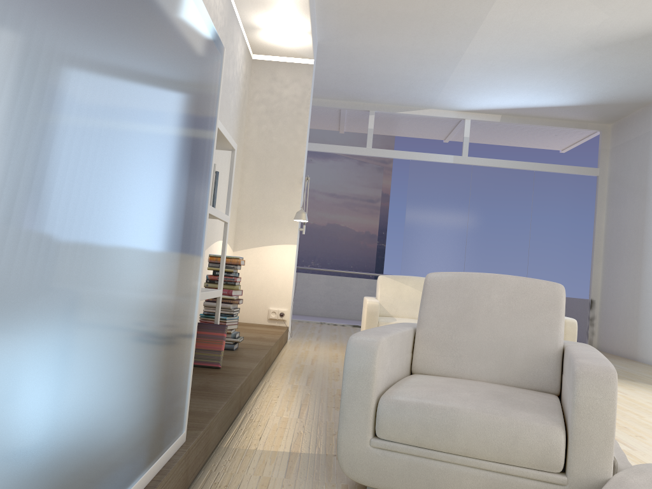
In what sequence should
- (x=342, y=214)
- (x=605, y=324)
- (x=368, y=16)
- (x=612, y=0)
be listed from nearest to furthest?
(x=612, y=0) < (x=368, y=16) < (x=605, y=324) < (x=342, y=214)

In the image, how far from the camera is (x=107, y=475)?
1.25 metres

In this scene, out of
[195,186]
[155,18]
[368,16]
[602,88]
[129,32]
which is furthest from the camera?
[602,88]

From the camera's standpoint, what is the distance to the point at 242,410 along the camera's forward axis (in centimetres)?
310

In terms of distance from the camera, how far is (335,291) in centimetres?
1005

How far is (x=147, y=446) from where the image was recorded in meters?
1.53

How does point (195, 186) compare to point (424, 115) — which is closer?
point (195, 186)

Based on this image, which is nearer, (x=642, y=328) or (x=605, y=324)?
(x=642, y=328)

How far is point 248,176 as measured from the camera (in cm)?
644

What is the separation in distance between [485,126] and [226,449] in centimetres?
821

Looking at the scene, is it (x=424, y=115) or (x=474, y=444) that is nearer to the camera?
(x=474, y=444)

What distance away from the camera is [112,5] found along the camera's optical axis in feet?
3.47

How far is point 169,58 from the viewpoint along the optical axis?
4.64 feet

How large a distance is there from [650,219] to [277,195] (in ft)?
16.7

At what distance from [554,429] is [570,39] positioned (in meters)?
5.52

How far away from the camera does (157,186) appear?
142cm

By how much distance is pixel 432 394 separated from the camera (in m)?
2.06

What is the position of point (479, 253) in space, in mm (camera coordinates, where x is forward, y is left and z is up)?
(8962, -2440, -136)

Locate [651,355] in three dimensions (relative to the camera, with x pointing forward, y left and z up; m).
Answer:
(7.32, -4.22, -1.44)

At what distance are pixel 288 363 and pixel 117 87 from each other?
392 cm

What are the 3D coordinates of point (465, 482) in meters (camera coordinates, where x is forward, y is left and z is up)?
(1.91, -0.47, -0.81)

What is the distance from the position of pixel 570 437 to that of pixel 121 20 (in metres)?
1.74

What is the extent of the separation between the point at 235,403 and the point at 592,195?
7.91 meters
